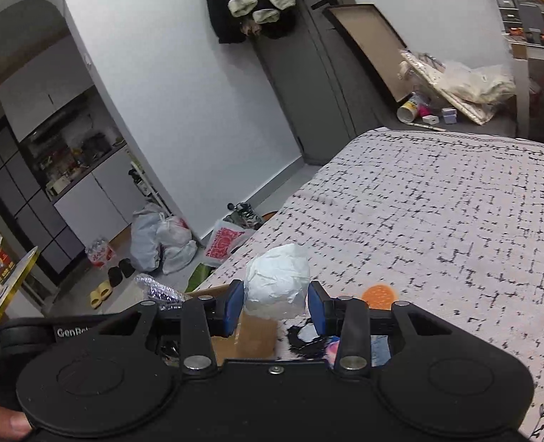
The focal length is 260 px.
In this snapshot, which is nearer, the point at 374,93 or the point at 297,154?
the point at 374,93

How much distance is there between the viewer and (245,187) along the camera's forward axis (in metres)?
1.602

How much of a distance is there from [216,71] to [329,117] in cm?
70.1

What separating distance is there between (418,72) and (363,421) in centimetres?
92.6

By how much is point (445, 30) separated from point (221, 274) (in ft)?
3.670

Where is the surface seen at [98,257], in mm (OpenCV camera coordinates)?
(-1533, 316, 1966)

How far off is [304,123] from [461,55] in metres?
1.073

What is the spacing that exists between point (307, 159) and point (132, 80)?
1244 mm

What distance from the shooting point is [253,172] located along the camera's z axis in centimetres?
161.9

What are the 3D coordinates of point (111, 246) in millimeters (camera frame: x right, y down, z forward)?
(-1497, 238, 2139)

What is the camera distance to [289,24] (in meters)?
1.075

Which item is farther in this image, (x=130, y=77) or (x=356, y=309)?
(x=130, y=77)

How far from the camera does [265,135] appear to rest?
5.286 ft

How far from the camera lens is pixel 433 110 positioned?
691 millimetres

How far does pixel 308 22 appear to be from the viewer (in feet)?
3.418

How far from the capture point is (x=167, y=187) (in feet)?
4.305

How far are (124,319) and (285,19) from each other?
1.415m

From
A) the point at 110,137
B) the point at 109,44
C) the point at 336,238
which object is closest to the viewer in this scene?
the point at 336,238

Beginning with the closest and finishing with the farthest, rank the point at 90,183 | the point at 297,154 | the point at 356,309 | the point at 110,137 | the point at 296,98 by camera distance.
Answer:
the point at 356,309 < the point at 296,98 < the point at 297,154 < the point at 90,183 < the point at 110,137

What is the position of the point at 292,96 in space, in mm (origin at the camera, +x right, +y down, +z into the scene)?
(125, -771, 1513)

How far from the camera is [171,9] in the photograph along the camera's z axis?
1.020 meters

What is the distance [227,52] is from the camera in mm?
1313

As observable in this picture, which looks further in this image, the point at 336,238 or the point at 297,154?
the point at 297,154
